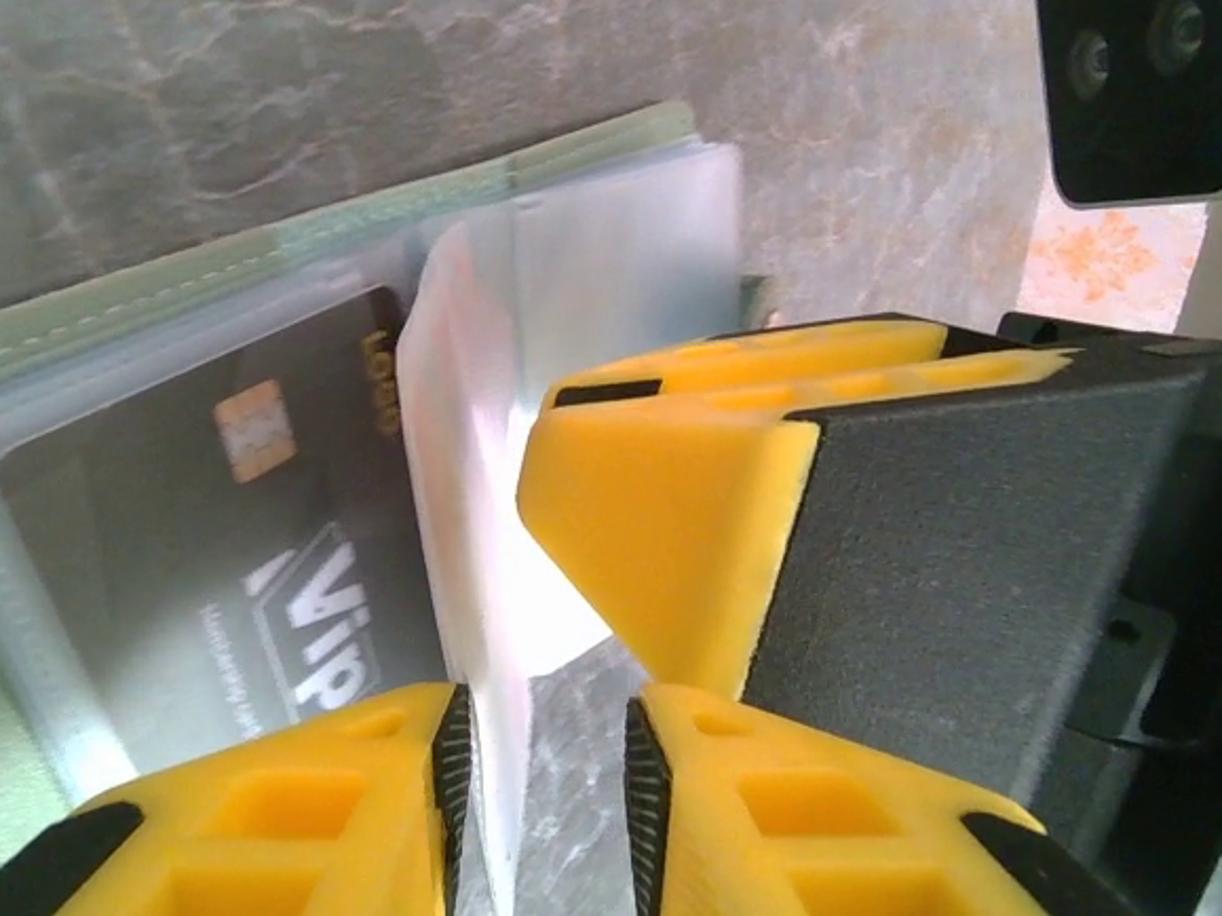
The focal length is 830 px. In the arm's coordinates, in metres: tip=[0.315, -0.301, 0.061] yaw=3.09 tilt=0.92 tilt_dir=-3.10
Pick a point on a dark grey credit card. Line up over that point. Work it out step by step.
Dark grey credit card: at (191, 539)
Spot straight below the gripper: (290, 581)
Offset right in the picture ≈ -0.014 m
Offset up in the picture ≈ 0.013 m
Picture right, in the arm's axes = (cos(yaw), sin(yaw)) = (cos(3.09), sin(3.09)) = (-0.999, 0.052)
Picture up, in the arm's axes = (-sin(yaw), cos(yaw)) = (-0.052, -0.999)
Move = offset right · picture right + offset up · picture up = -0.014 · (-0.999, 0.052) + 0.013 · (-0.052, -0.999) = (0.013, -0.014) m
Goal = tip + move = (0.315, -0.301) + (0.013, -0.014) = (0.328, -0.315) m
Length of the move = √(0.013² + (-0.014)²) = 0.019 m
Already lined up (within 0.02 m)? 0.019 < 0.02, so yes
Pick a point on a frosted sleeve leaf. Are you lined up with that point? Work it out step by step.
Frosted sleeve leaf: at (473, 433)
Spot straight below the gripper: (290, 581)
Offset right in the picture ≈ 0.033 m
Offset up in the picture ≈ 0.013 m
Picture right, in the arm's axes = (cos(yaw), sin(yaw)) = (cos(3.09), sin(3.09)) = (-0.999, 0.052)
Picture up, in the arm's axes = (-sin(yaw), cos(yaw)) = (-0.052, -0.999)
Move = offset right · picture right + offset up · picture up = 0.033 · (-0.999, 0.052) + 0.013 · (-0.052, -0.999) = (-0.034, -0.011) m
Goal = tip + move = (0.315, -0.301) + (-0.034, -0.011) = (0.281, -0.312) m
Length of the move = √((-0.034)² + (-0.011)²) = 0.036 m
Lined up (within 0.02 m)? 0.036 ≥ 0.02, so no
